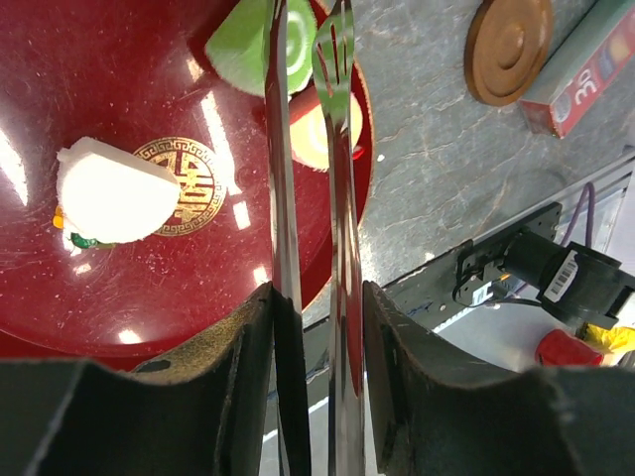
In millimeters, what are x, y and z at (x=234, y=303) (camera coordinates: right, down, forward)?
(-76, 55, 332)

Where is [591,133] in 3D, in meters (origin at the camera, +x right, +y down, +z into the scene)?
(0.366, -0.144, 0.525)

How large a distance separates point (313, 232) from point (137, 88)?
0.572 feet

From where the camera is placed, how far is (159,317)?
0.985 feet

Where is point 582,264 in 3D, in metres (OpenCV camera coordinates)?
(0.286, 0.028, 0.424)

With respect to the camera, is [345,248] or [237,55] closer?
[345,248]

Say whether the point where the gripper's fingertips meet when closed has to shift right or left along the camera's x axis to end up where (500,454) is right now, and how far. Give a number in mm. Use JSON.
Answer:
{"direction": "right", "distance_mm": 21}

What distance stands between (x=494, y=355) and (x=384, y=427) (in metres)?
0.66

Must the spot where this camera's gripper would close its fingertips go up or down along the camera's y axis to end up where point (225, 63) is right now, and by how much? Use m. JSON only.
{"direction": "up", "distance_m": 0.120}

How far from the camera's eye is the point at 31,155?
21.4 centimetres

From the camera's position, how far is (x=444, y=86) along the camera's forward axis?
353mm

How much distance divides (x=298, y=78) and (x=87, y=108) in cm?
12.2

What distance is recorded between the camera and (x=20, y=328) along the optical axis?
25.0 cm

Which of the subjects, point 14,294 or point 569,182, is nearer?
point 14,294

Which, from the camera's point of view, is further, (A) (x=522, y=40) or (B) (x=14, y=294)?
(A) (x=522, y=40)

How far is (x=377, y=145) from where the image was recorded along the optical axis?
0.34 m

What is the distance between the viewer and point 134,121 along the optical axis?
23.4cm

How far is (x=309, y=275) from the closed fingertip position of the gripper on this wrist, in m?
0.20

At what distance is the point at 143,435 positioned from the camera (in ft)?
0.15

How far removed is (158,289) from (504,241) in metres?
0.42

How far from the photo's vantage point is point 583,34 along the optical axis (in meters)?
0.40

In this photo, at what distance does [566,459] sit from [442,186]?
0.40 meters

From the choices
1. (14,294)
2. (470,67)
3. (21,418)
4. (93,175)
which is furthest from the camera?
(470,67)

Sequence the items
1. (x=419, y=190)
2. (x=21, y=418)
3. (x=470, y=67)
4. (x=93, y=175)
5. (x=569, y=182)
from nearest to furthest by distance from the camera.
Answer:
1. (x=21, y=418)
2. (x=93, y=175)
3. (x=470, y=67)
4. (x=419, y=190)
5. (x=569, y=182)

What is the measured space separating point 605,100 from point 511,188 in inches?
7.25

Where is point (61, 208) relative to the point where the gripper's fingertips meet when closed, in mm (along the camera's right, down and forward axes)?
(-140, -36, 59)

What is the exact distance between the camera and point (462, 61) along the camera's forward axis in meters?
0.35
